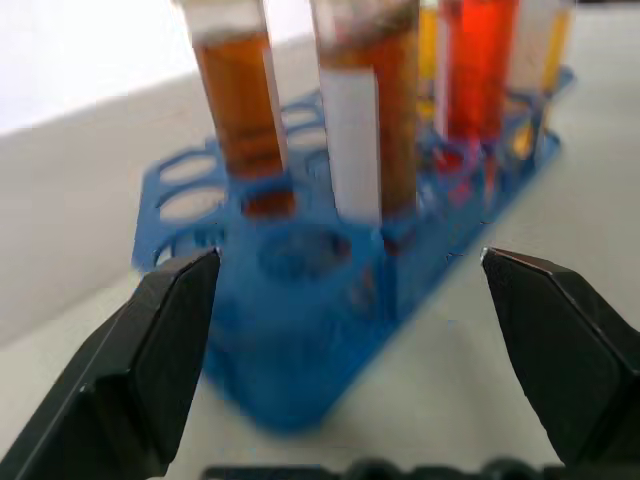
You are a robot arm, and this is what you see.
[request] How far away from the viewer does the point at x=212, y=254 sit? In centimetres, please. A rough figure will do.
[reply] 10 centimetres
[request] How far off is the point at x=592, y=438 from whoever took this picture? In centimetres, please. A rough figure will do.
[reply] 6 centimetres
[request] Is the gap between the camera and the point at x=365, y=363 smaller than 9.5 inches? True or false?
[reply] True
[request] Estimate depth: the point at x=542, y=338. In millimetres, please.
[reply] 78 millimetres
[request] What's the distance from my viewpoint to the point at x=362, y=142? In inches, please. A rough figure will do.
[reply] 5 inches
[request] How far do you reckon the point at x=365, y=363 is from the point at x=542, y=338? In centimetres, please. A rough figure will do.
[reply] 8 centimetres
